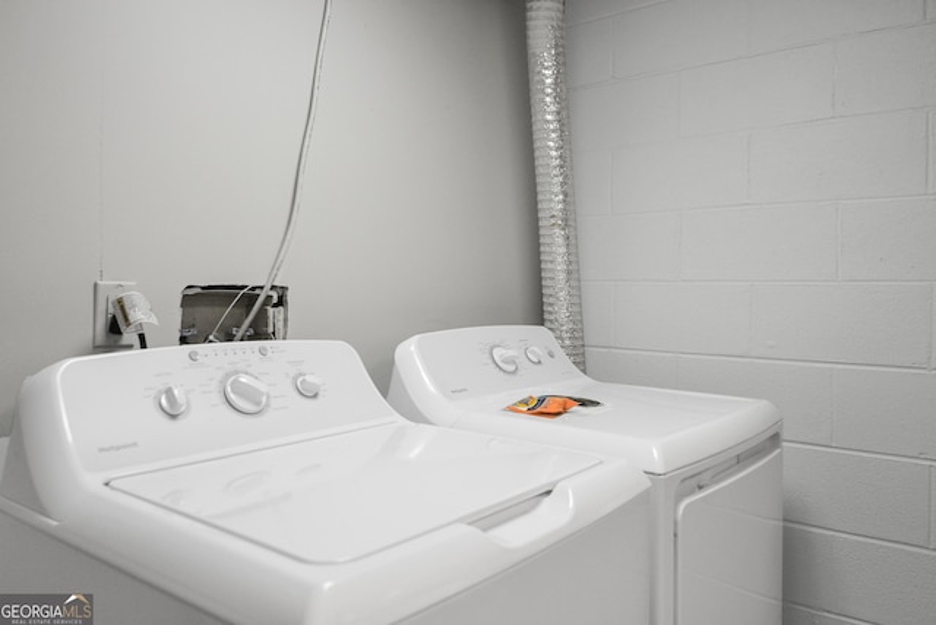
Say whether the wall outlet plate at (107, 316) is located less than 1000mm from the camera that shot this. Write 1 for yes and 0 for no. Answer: 0
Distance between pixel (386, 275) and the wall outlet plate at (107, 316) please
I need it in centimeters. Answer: 68.2
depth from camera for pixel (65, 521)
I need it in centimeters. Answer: 133.7
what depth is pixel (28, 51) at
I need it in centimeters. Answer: 164.2
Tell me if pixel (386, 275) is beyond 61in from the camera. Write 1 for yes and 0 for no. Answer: 1
